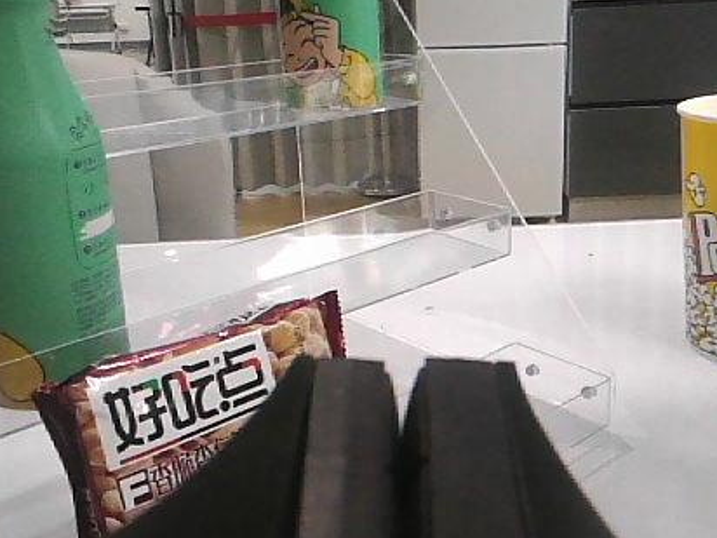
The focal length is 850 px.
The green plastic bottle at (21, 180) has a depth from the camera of 13.9 in.
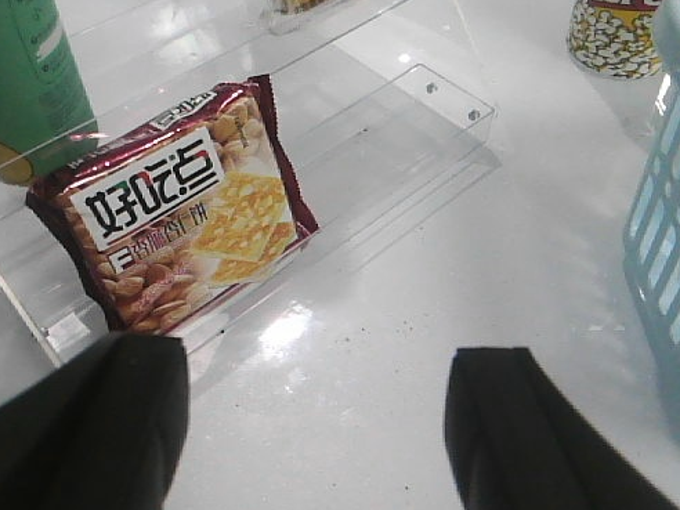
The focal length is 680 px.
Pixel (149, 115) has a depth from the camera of 14.7 in.
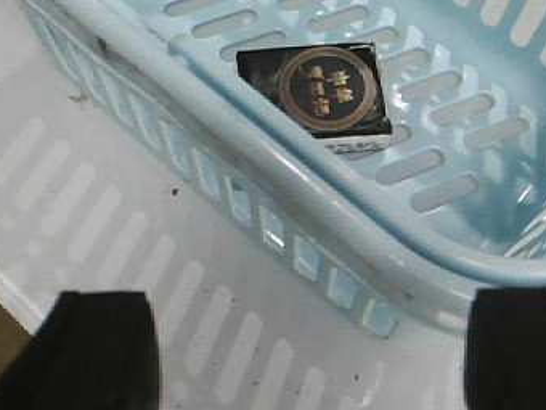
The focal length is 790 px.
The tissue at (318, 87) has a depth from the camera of 15.3 in.
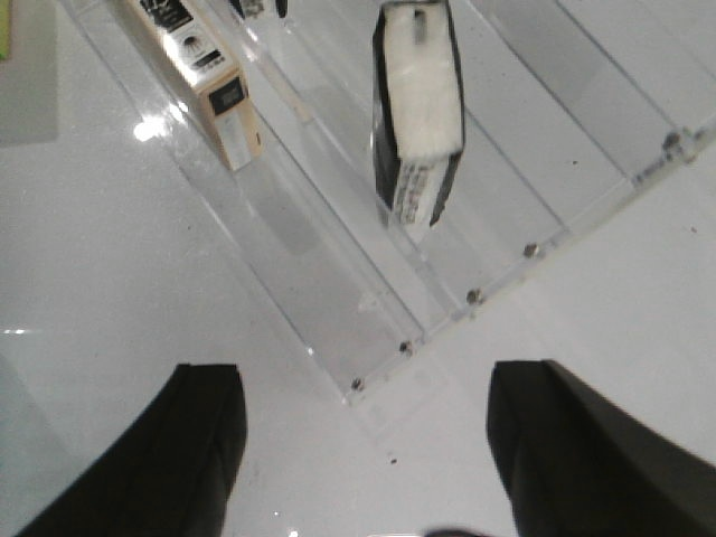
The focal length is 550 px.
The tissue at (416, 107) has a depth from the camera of 6.8 in.
